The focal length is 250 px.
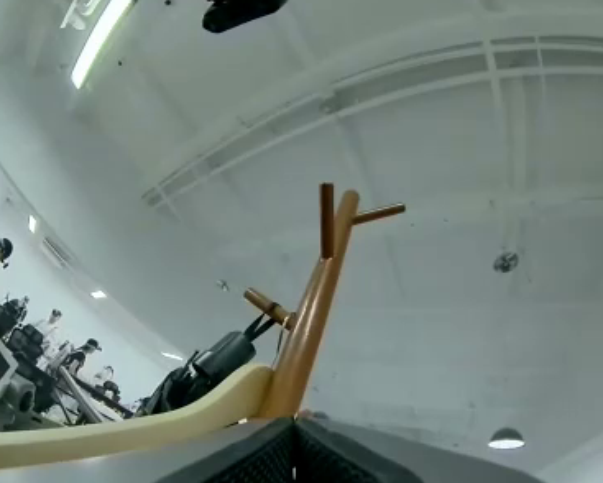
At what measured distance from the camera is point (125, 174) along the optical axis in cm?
321.8

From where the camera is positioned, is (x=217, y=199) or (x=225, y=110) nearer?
(x=225, y=110)

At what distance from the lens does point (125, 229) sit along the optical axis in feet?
10.764

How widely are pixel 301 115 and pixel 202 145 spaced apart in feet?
3.843

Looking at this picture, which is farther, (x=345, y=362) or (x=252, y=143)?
(x=345, y=362)

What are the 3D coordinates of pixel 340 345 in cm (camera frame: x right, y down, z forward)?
(69.9, 178.9, 400.0)

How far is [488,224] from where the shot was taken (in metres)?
2.161

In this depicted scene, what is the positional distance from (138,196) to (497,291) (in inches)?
197.60

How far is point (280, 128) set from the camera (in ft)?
7.351

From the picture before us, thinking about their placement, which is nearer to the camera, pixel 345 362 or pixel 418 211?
pixel 418 211

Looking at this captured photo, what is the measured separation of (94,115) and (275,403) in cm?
423.1

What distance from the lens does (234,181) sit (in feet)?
9.546

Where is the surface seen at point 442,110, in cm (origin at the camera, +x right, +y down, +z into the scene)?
(111.3, -107.8, 179.2)

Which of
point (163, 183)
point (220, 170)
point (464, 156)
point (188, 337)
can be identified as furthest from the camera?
point (188, 337)

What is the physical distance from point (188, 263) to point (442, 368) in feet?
14.943

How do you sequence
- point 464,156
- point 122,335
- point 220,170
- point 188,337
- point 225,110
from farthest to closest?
point 122,335
point 188,337
point 220,170
point 225,110
point 464,156

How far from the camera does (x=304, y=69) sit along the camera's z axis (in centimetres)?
186.8

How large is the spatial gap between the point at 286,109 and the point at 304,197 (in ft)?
3.189

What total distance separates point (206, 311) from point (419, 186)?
12.323 ft

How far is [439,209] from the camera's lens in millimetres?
2295

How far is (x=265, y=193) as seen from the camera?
2.878 metres

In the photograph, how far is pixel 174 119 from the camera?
8.230 ft

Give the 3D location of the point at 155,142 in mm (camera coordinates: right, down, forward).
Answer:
(-1765, -1280, 2772)
